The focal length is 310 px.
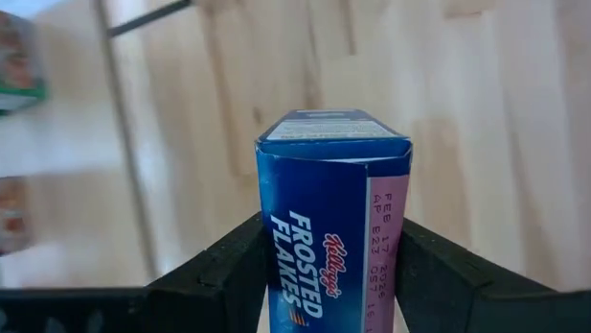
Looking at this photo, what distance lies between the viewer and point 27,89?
265 mm

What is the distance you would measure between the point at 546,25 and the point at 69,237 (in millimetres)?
482

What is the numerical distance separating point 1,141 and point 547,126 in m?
0.53

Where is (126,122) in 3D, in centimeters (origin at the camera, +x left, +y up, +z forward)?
(14.4, 3.7, 26.5)

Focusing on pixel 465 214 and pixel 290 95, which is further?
pixel 290 95

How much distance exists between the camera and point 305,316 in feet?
0.30

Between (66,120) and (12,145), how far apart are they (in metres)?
0.07

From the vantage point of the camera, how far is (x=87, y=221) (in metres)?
0.28

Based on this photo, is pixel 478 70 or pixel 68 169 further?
pixel 478 70

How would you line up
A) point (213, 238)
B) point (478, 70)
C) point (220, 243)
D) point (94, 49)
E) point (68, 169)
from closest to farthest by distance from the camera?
1. point (220, 243)
2. point (94, 49)
3. point (68, 169)
4. point (478, 70)
5. point (213, 238)

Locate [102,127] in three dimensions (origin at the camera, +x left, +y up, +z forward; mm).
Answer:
(164, 33, 263)

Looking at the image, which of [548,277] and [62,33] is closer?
[62,33]

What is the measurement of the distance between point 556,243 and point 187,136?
428 millimetres

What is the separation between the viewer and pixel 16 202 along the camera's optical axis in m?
0.30

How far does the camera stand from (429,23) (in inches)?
12.26

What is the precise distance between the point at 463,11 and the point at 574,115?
0.14 meters

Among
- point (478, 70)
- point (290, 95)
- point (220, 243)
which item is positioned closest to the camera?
point (220, 243)

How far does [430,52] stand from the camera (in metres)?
0.31

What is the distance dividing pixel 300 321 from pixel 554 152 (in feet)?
1.04

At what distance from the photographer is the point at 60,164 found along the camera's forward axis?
0.28 m

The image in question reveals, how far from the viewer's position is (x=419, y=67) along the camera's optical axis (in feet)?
1.04

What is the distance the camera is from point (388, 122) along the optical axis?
33.2cm

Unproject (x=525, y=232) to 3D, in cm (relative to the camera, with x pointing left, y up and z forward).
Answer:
(-22.8, -6.6, 30.2)
